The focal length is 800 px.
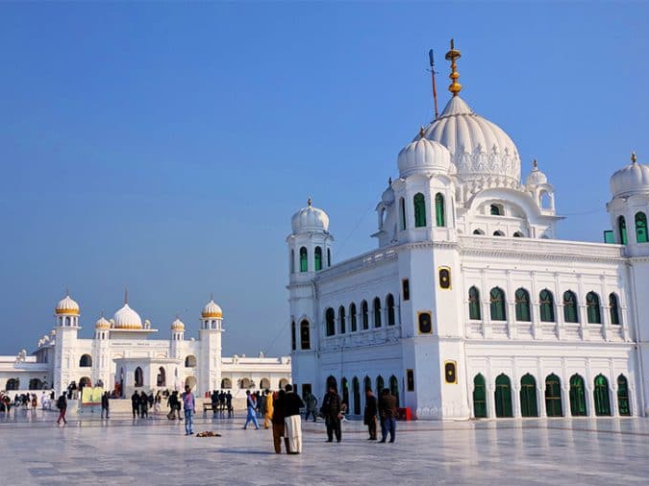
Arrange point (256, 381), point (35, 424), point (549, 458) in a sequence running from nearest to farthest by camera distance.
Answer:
point (549, 458)
point (35, 424)
point (256, 381)

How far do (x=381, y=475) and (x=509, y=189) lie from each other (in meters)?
28.4

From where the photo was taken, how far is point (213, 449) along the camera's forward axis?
17.1 m

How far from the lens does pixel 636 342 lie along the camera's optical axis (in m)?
35.7

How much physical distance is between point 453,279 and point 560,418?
701 cm

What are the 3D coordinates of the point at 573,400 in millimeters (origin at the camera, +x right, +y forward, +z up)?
(10260, 34145, -6546)

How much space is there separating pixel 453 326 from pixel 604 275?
8437 mm

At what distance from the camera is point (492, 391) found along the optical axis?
32636mm

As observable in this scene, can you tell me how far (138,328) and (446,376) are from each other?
50083 millimetres

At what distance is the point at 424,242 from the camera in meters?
32.0

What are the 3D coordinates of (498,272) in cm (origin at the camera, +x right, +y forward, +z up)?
(717, 3393, -122)

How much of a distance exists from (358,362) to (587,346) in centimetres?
973

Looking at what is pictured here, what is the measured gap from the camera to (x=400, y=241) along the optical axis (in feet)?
107

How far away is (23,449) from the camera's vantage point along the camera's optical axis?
55.5 feet

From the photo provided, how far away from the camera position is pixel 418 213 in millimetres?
33002

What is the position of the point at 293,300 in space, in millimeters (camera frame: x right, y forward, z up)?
(-1606, 41661, -2969)

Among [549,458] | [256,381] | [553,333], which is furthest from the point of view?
[256,381]

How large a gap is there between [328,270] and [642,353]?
14.4m

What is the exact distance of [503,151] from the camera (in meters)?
39.8

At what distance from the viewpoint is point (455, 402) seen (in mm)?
31120

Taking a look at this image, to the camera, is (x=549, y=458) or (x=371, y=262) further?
(x=371, y=262)

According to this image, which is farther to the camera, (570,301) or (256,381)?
(256,381)

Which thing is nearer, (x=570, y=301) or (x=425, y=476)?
(x=425, y=476)
